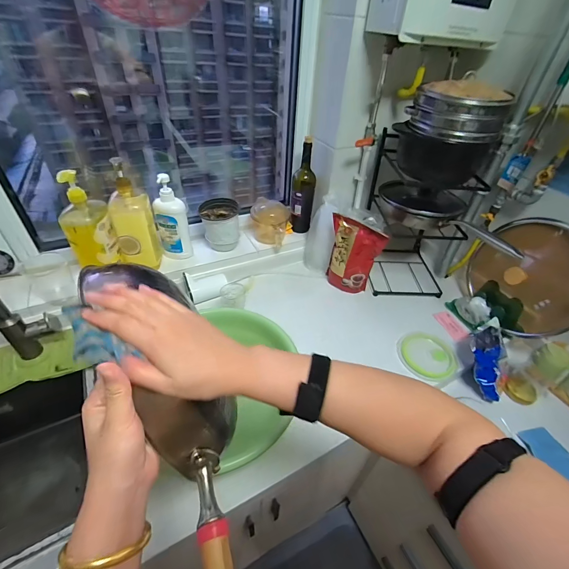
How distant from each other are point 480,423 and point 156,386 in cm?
29.8

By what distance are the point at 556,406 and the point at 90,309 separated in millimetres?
1065

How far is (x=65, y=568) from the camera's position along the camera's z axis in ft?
0.822

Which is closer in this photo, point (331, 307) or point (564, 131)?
point (564, 131)

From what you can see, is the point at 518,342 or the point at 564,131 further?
the point at 518,342

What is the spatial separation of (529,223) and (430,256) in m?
0.351

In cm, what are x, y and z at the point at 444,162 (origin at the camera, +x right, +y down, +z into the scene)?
(41.5, -31.7, 76.4)

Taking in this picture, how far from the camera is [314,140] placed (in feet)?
3.029

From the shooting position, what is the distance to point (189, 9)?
2.282ft

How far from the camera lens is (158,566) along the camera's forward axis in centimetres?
61.4

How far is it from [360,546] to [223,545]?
1.103m

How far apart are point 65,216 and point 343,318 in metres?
0.809

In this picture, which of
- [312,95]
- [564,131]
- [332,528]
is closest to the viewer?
[564,131]

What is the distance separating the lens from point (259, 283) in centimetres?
101.8

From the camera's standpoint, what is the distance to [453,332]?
91.5 cm

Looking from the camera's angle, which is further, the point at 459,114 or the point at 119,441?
the point at 459,114

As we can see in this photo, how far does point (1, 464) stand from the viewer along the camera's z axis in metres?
0.762

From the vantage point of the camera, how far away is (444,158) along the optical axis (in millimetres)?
756

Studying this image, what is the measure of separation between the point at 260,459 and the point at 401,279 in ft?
2.555

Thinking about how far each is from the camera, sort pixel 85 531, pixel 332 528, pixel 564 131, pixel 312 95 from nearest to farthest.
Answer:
pixel 85 531
pixel 564 131
pixel 312 95
pixel 332 528

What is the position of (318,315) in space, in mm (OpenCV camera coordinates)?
(120, 102, 1041)

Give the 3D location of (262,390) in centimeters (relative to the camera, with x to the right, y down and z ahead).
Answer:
(-2.0, 10.4, 30.9)

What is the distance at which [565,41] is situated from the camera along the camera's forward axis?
606mm
